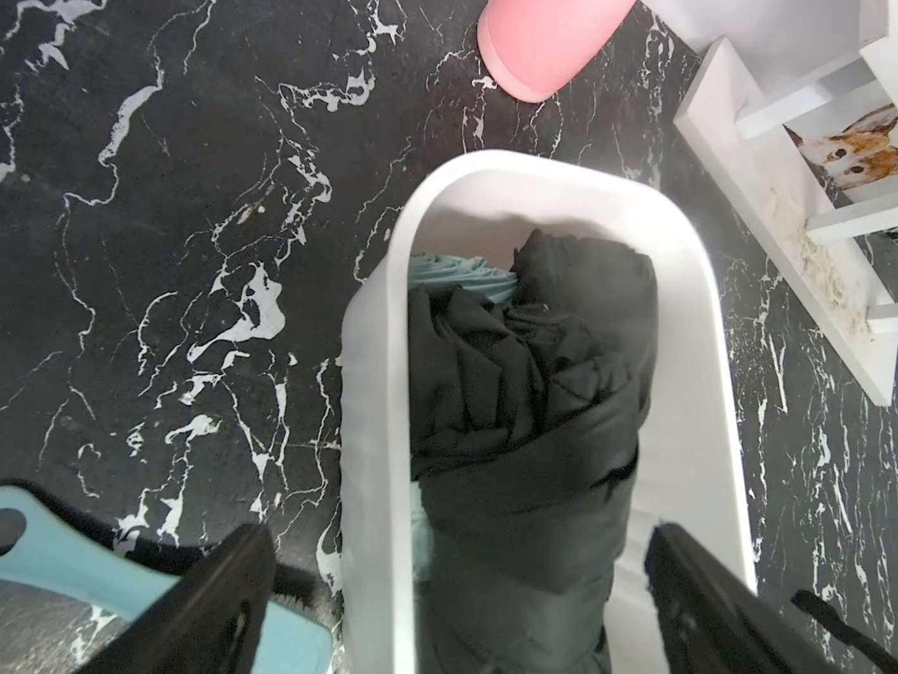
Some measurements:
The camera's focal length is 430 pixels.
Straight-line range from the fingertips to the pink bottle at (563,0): 0.295 metres.
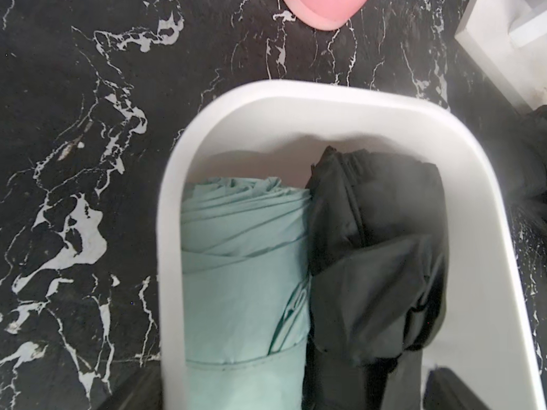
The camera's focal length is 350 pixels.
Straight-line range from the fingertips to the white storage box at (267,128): 0.090 metres.
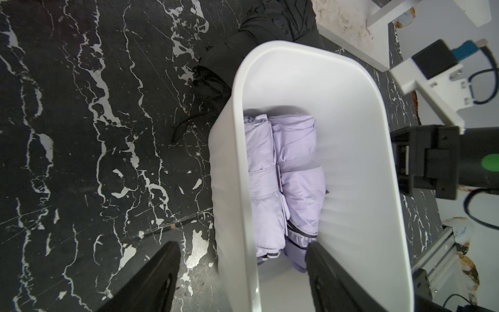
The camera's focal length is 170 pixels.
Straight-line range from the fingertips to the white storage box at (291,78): 0.142 metres.
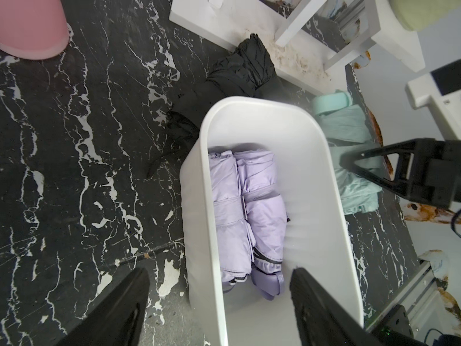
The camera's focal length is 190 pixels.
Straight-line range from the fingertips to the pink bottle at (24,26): 0.292 metres.
